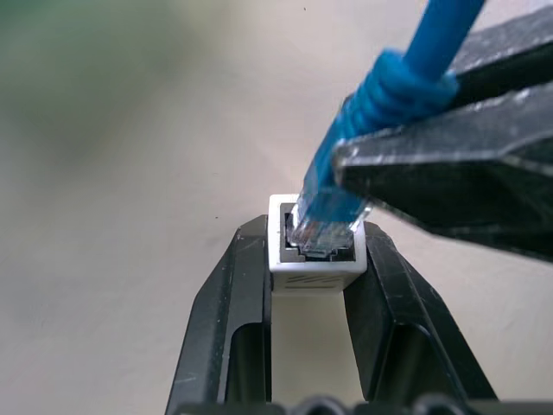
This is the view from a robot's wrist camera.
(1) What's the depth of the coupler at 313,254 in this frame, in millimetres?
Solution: 74 millimetres.
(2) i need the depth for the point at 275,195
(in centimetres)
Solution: 8.1 centimetres.
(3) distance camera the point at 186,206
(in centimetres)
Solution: 10.2 centimetres.
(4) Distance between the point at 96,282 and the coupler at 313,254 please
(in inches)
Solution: 2.4 inches.
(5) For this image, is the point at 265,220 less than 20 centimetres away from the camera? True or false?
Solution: True.
